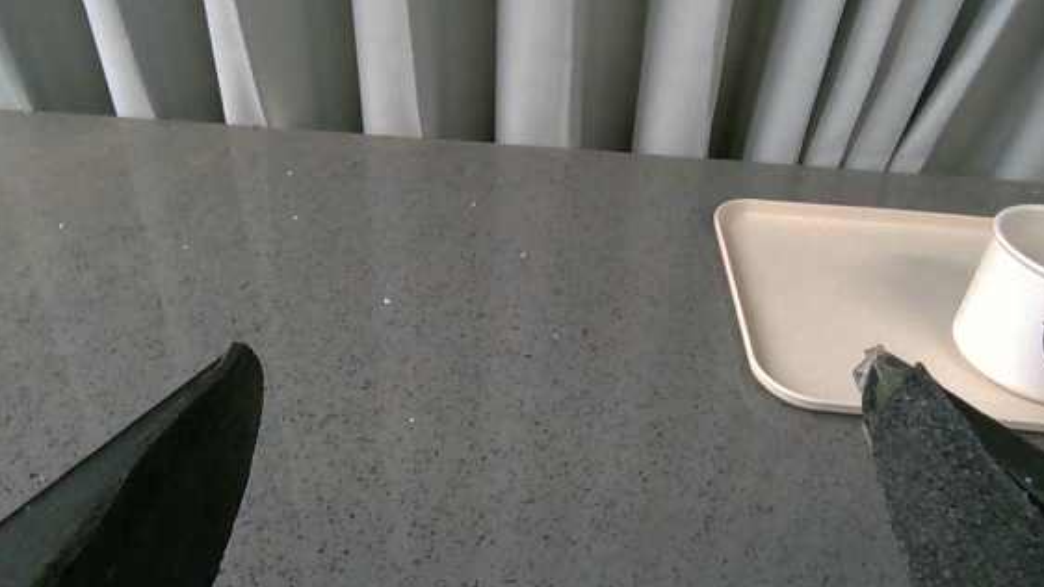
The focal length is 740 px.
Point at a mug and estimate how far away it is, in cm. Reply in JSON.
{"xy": [1030, 327], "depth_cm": 41.1}
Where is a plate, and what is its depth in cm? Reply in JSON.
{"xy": [844, 300], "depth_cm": 50.3}
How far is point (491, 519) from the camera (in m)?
0.35
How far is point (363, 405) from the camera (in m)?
0.41
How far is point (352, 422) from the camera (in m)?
0.40
